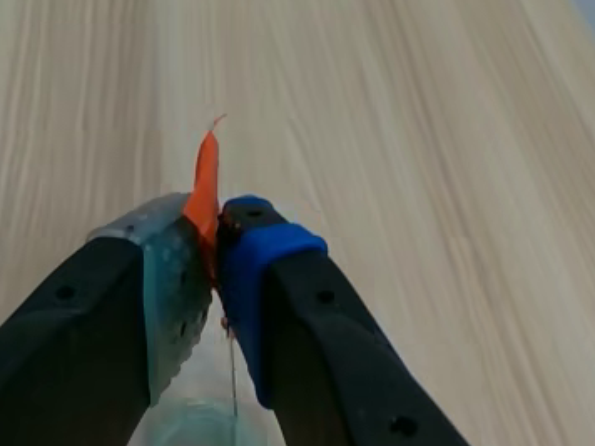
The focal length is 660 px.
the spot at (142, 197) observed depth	32.9 cm
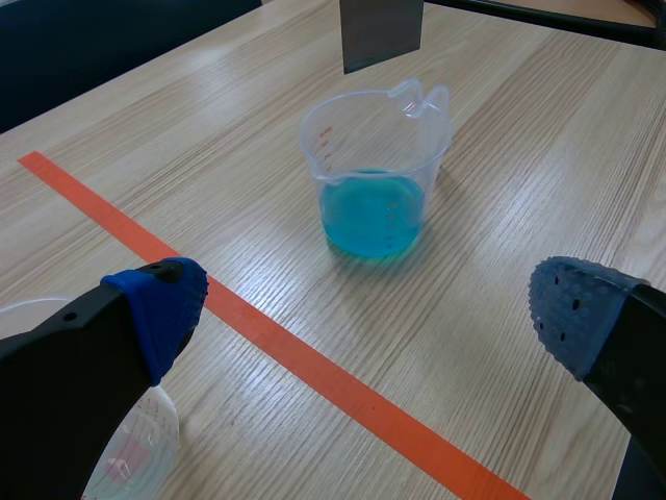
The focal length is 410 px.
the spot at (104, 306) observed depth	7.9 cm
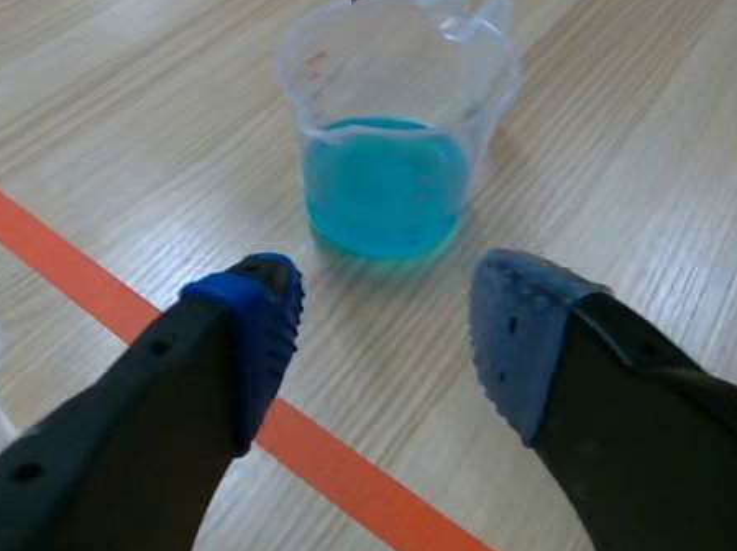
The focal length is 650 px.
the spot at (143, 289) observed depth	27.5 cm
